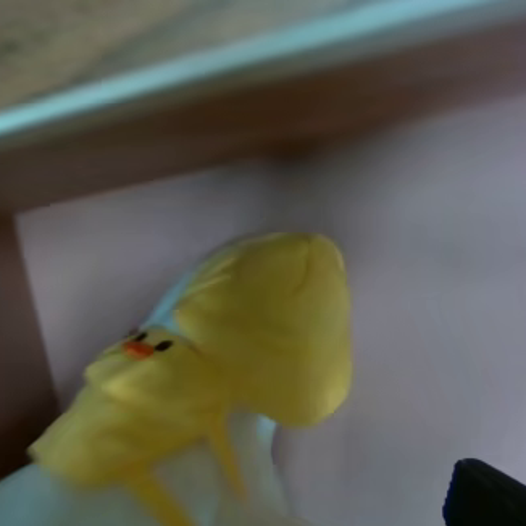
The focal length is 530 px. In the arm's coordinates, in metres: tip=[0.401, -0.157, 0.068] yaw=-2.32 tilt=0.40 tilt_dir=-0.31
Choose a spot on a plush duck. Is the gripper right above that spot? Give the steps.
Plush duck: pixel (146, 500)
Spot straight below the gripper: (213, 450)
Offset right in the picture ~ -0.011 m
Offset up in the picture ~ -0.007 m
Picture right, in the arm's axes = (cos(yaw), sin(yaw)) = (cos(-2.32), sin(-2.32)) = (-0.681, -0.732)
Picture up, in the arm's axes = (-sin(yaw), cos(yaw)) = (0.732, -0.681)
Move = offset right * picture right + offset up * picture up = -0.011 * (-0.681, -0.732) + (-0.007) * (0.732, -0.681) = (0.002, 0.013) m
New position = tip + move = (0.401, -0.157) + (0.002, 0.013) = (0.403, -0.144) m
Length of the move = sqrt(0.002**2 + 0.013**2) = 0.013 m
Lined up (within 0.02 m)? 0.013 < 0.02, so yes
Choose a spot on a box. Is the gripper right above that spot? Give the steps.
Box: pixel (471, 134)
Spot straight below the gripper: (213, 450)
Offset right in the picture ~ 0.063 m
Offset up in the picture ~ 0.073 m
Picture right, in the arm's axes = (cos(yaw), sin(yaw)) = (cos(-2.32), sin(-2.32)) = (-0.681, -0.732)
Picture up, in the arm's axes = (-sin(yaw), cos(yaw)) = (0.732, -0.681)
Move = offset right * picture right + offset up * picture up = 0.063 * (-0.681, -0.732) + 0.073 * (0.732, -0.681) = (0.011, -0.096) m
New position = tip + move = (0.401, -0.157) + (0.011, -0.096) = (0.412, -0.253) m
Length of the move = sqrt(0.011**2 + (-0.096)**2) = 0.097 m
Lined up (within 0.02 m)? 0.097 >= 0.02, so no
